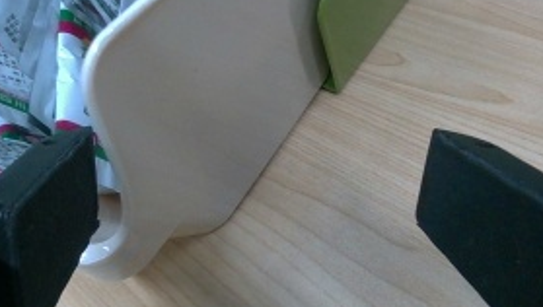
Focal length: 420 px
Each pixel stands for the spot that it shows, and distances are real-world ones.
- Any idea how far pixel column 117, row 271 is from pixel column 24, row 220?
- About 5.0 centimetres
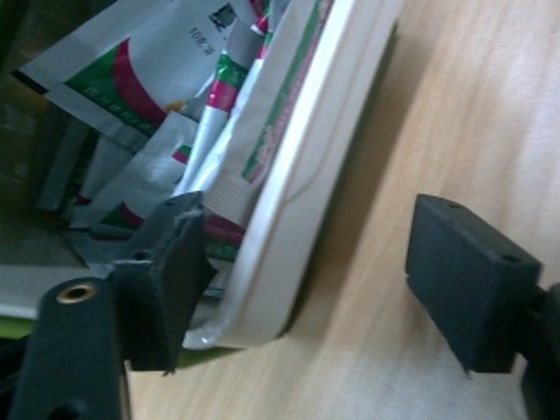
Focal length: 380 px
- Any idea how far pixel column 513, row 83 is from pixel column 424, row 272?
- About 7.6 centimetres
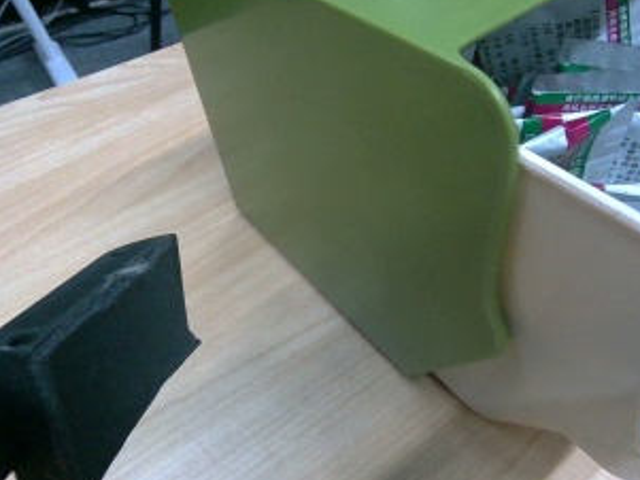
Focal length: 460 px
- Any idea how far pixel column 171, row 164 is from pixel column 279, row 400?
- About 15.3 centimetres
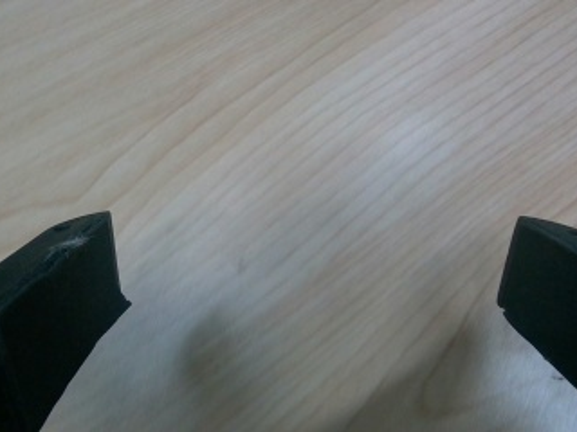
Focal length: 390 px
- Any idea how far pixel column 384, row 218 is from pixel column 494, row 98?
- About 6.2 centimetres
